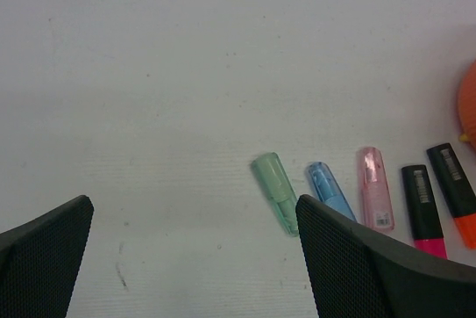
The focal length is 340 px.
fingertip plane to the blue marker located at (327,188) = 12.3 centimeters.
end effector to the green marker located at (270,174) axial = 13.3 centimeters.
side shift to align with the pink marker located at (377,216) = Right 17.2 centimeters.
fingertips to the orange-capped black marker located at (463,205) = 31.7 centimeters.
the blue marker located at (327,188) left-right offset = Right 12.5 centimeters.
estimated depth of the pink marker located at (377,216) = 32.9 centimeters.
